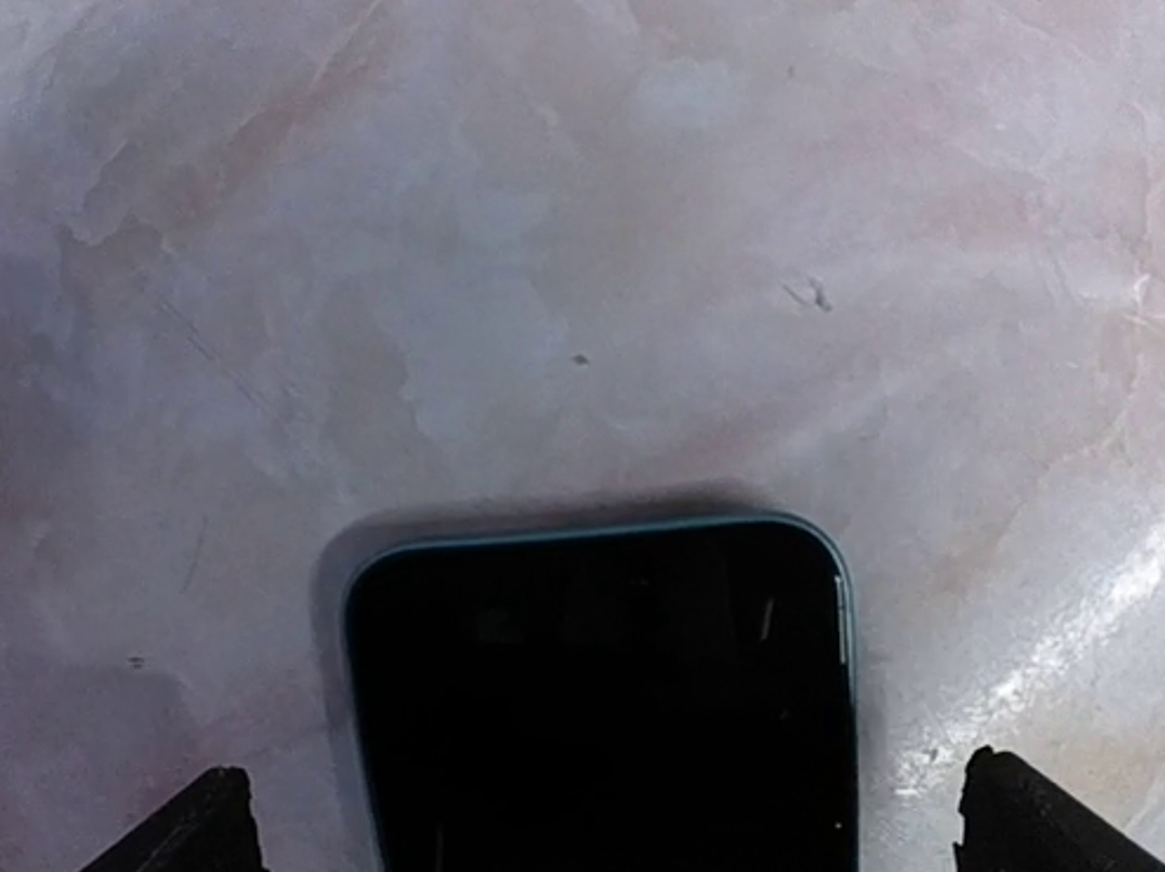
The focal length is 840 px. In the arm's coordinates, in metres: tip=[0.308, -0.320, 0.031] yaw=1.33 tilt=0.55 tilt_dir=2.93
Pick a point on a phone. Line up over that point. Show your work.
Phone: at (604, 717)
Where the gripper would land: (611, 762)
Offset right in the image ≈ -0.001 m
Offset up in the image ≈ 0.007 m
Image right, in the arm's axes = (cos(yaw), sin(yaw)) = (cos(1.33), sin(1.33)) = (0.238, 0.971)
Image up, in the arm's axes = (-sin(yaw), cos(yaw)) = (-0.971, 0.238)
Move = offset right × image right + offset up × image up = -0.001 × (0.238, 0.971) + 0.007 × (-0.971, 0.238) = (-0.007, 0.001) m
New position = tip + move = (0.308, -0.320) + (-0.007, 0.001) = (0.301, -0.319) m
Distance to move = √((-0.007)² + 0.001²) = 0.007 m
Lined up before the move (within 0.02 m)? 0.007 < 0.02, so yes
